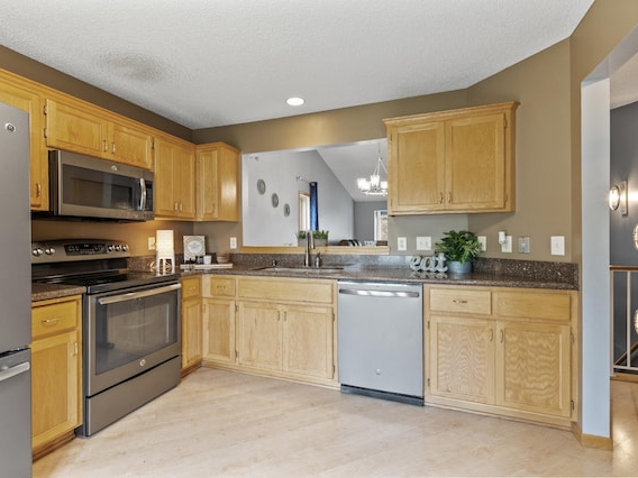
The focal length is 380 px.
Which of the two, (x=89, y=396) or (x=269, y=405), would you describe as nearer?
(x=89, y=396)

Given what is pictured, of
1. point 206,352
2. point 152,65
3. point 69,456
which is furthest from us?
point 206,352

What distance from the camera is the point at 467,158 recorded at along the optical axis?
277 centimetres

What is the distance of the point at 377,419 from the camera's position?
2.43m

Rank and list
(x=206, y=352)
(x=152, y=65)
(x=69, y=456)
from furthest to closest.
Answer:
(x=206, y=352)
(x=152, y=65)
(x=69, y=456)

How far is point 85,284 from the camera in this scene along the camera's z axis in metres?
2.21

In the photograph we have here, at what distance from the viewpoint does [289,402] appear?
2668 mm

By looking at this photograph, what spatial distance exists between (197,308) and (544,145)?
2.90 metres

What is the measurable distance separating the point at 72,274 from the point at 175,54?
170cm

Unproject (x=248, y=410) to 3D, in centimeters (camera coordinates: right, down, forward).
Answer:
(-48, 117, 254)

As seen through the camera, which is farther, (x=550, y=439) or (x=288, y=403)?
(x=288, y=403)

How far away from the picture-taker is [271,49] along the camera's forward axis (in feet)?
7.75

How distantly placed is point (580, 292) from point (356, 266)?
169 centimetres

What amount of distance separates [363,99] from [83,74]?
217 centimetres

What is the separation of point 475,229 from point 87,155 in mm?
2941

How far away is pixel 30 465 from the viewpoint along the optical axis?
162 cm

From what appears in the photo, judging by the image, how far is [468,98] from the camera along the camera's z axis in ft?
10.0

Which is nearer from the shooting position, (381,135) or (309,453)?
(309,453)

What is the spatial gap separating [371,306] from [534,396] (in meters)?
1.11

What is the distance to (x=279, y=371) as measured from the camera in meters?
3.04

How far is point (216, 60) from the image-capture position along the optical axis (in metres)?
2.48

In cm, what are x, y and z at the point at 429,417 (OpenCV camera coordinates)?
(71, 116, 244)

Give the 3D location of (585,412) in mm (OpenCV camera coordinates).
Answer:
(1488, 969, 2143)
